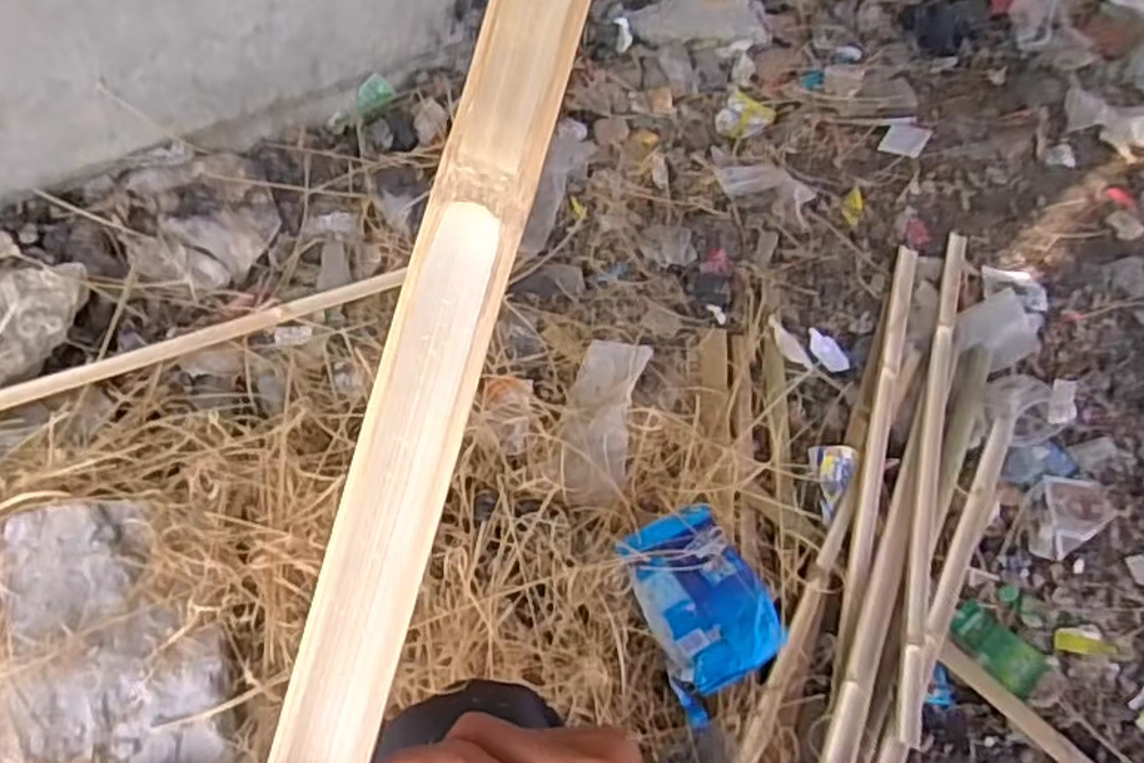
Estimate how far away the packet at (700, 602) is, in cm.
93.9
